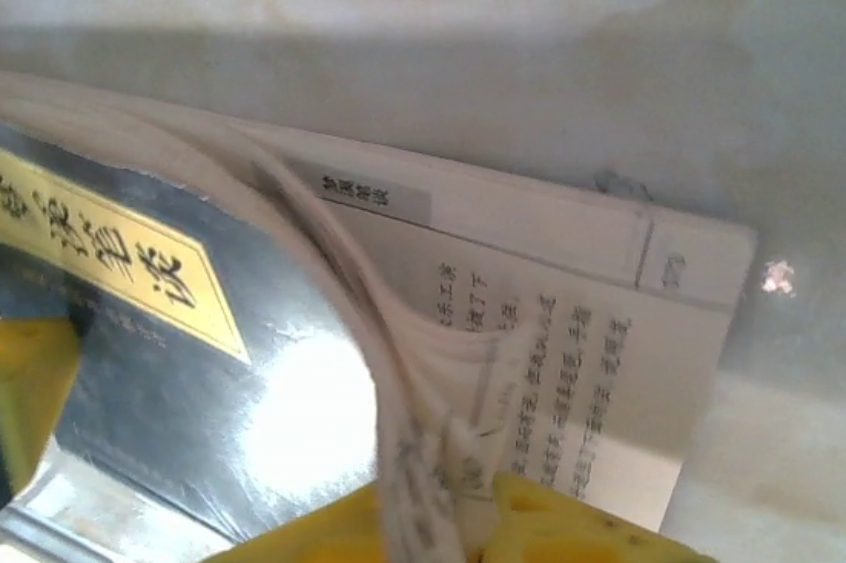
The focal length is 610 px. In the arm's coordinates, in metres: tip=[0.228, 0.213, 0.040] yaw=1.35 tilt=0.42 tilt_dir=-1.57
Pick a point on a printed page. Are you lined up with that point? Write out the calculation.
Printed page: at (579, 362)
Where the gripper would land: (512, 399)
Error right in the picture ~ 0.010 m
Error up in the picture ~ 0.010 m
Picture right, in the arm's axes = (cos(yaw), sin(yaw)) = (cos(1.35), sin(1.35)) = (0.219, 0.976)
Picture up, in the arm's axes = (-sin(yaw), cos(yaw)) = (-0.976, 0.219)
Move = error right * picture right + error up * picture up = 0.010 * (0.219, 0.976) + 0.010 * (-0.976, 0.219) = (-0.008, 0.012) m
Goal = tip + move = (0.228, 0.213) + (-0.008, 0.012) = (0.220, 0.225) m
Distance to move = sqrt((-0.008)**2 + 0.012**2) = 0.014 m
Lined up (within 0.02 m)? 0.014 < 0.02, so yes
